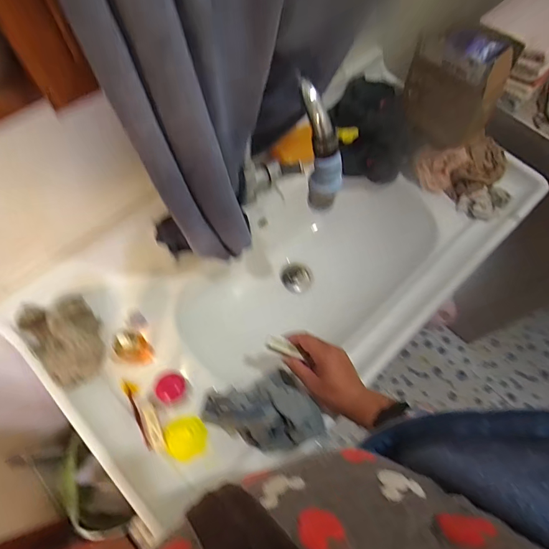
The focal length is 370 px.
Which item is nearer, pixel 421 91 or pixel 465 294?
pixel 421 91

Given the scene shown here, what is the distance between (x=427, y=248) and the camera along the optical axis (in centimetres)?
71.5

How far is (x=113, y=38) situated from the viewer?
255mm

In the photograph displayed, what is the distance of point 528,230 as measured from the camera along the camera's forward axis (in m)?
0.994

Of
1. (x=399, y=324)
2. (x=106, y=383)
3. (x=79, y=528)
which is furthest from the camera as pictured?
(x=79, y=528)

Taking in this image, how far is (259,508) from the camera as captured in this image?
22.1 cm

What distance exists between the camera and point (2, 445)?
901mm

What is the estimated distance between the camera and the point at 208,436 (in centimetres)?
55.5

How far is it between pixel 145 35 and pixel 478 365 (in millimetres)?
1489

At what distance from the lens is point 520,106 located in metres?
0.789

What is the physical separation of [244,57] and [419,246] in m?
0.493

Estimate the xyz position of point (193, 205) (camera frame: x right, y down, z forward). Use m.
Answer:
(-0.101, -0.086, 0.464)

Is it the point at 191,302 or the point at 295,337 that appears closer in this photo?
the point at 295,337

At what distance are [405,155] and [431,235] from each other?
0.176 meters

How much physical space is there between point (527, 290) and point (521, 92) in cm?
65.4

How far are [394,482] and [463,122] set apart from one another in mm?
660

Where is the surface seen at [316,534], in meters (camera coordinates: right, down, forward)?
(0.022, 0.137, 0.191)

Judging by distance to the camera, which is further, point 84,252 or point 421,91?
point 421,91

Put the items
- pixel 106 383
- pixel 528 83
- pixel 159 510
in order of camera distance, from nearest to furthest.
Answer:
pixel 159 510 < pixel 106 383 < pixel 528 83

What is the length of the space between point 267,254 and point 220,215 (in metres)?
0.294

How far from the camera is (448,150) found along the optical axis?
0.721 meters

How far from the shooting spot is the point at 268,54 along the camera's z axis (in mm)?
392

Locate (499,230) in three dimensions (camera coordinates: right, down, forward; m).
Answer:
(0.419, -0.081, 0.683)
